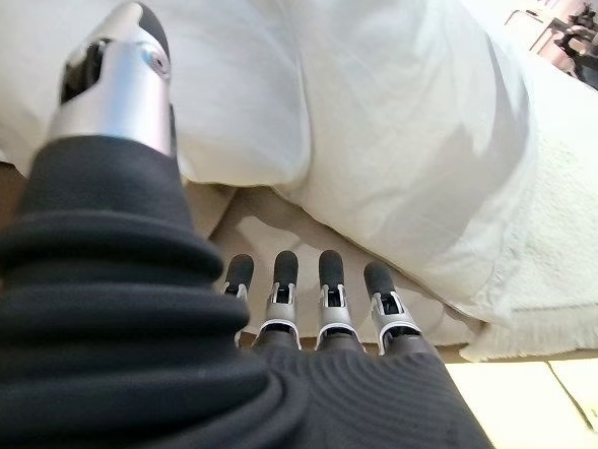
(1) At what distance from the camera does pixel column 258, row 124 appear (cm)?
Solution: 23.5 cm
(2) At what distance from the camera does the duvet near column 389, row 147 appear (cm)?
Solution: 28.4 cm
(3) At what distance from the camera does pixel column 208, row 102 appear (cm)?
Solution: 21.6 cm
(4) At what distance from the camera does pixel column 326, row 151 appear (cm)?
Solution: 27.3 cm
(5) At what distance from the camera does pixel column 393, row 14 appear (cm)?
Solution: 24.3 cm
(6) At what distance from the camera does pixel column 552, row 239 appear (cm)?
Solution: 44.0 cm
